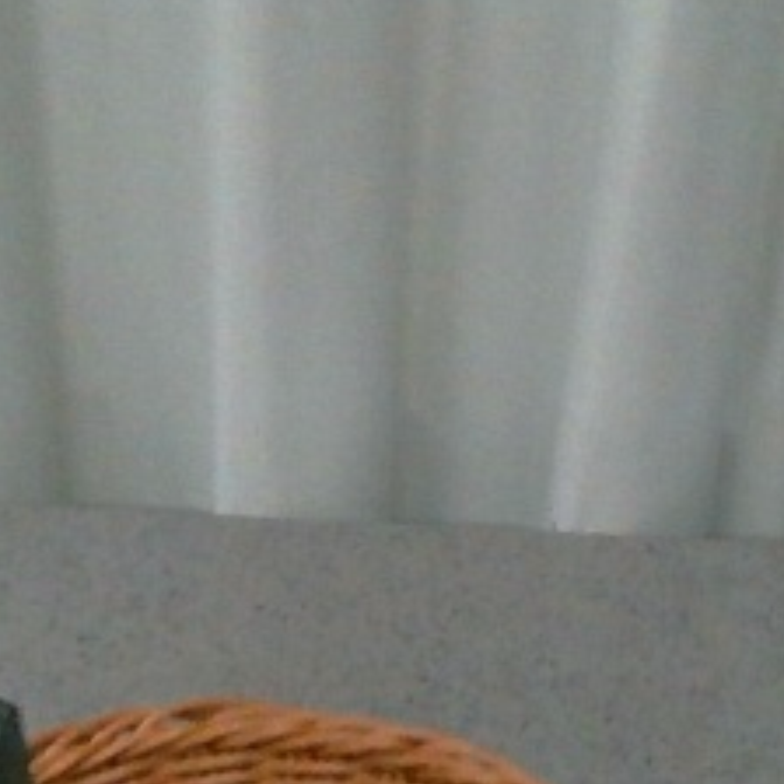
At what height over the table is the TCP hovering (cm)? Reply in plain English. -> The tips are 25.5 centimetres up.
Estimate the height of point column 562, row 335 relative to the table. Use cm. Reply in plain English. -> Its height is 8.3 centimetres.
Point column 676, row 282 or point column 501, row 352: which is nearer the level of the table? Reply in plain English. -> It's point column 501, row 352.
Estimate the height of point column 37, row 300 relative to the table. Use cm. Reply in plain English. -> Its height is 7.9 centimetres.
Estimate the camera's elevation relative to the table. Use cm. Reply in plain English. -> It's 32.4 centimetres up.
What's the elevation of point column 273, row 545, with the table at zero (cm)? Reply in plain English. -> It's 0.0 centimetres up.
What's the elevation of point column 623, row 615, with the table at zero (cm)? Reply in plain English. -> Its height is 0.0 centimetres.
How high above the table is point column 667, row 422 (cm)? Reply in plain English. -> Its height is 4.7 centimetres.
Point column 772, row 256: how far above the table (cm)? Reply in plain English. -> Its height is 11.2 centimetres.
